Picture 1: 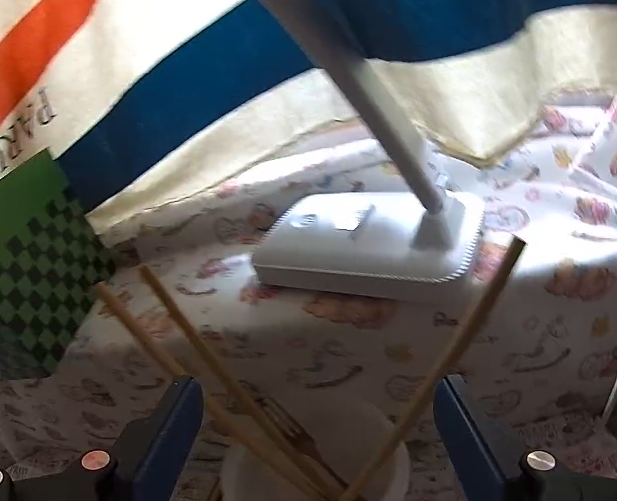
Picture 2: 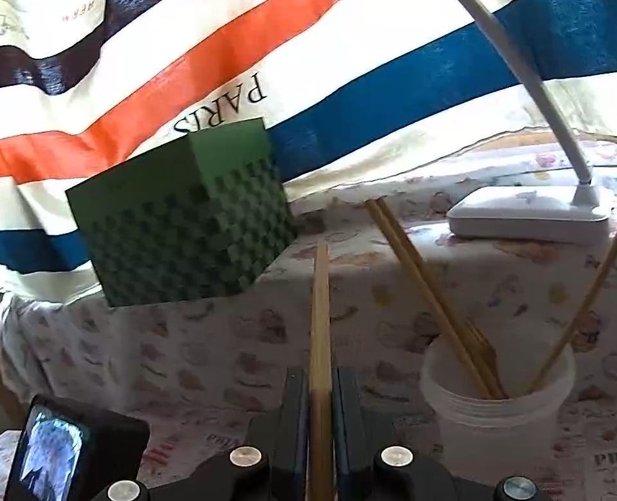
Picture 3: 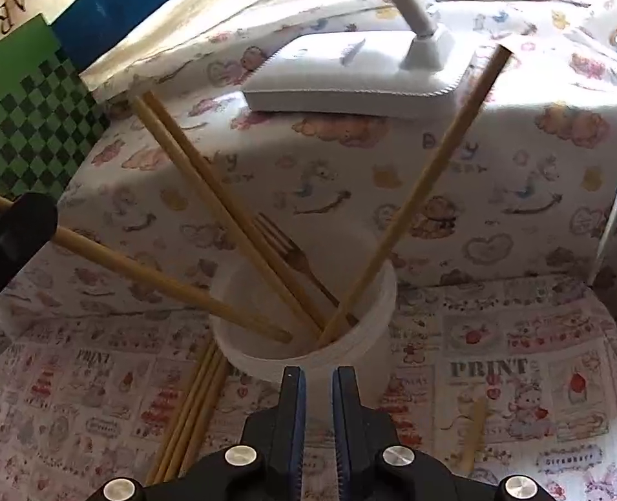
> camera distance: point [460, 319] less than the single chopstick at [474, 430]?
no
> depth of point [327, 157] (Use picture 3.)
21.4 centimetres
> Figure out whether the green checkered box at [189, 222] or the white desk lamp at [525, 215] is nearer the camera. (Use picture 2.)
the white desk lamp
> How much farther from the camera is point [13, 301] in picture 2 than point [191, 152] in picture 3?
28.5 centimetres
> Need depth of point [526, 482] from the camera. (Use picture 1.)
6.2 centimetres
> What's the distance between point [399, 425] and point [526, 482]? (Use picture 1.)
10.9 centimetres
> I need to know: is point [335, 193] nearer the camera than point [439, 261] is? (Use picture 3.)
yes
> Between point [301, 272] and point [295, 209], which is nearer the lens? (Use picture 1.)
point [301, 272]
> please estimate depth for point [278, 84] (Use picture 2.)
39.9 centimetres
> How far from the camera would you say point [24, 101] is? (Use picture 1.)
28.9 centimetres
